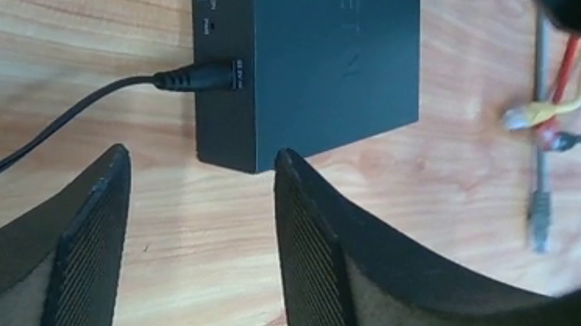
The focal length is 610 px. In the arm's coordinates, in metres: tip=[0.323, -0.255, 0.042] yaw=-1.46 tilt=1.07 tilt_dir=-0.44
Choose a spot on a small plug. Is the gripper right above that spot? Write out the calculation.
Small plug: pixel (210, 75)
Spot straight below the gripper: (120, 157)
Error right in the image ~ 0.018 m
Error up in the image ~ 0.023 m
Image right, in the arm's axes = (cos(yaw), sin(yaw)) = (cos(-1.46), sin(-1.46)) = (0.111, -0.994)
Image up, in the arm's axes = (-sin(yaw), cos(yaw)) = (0.994, 0.111)
Move = error right * image right + error up * image up = 0.018 * (0.111, -0.994) + 0.023 * (0.994, 0.111) = (0.025, -0.015) m
Goal = tip + move = (0.323, -0.255) + (0.025, -0.015) = (0.348, -0.270) m
Distance to move = sqrt(0.025**2 + (-0.015)**2) = 0.029 m
Lined up (within 0.02 m)? 0.029 >= 0.02, so no
